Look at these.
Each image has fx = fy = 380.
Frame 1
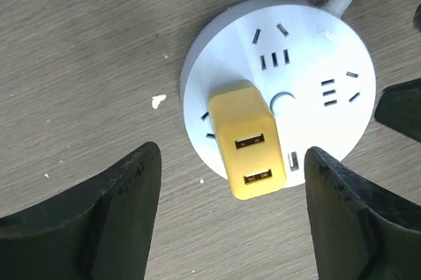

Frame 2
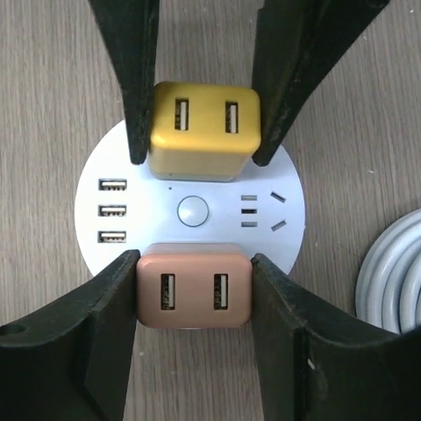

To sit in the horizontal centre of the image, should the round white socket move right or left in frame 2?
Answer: right
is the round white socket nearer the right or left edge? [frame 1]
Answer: right
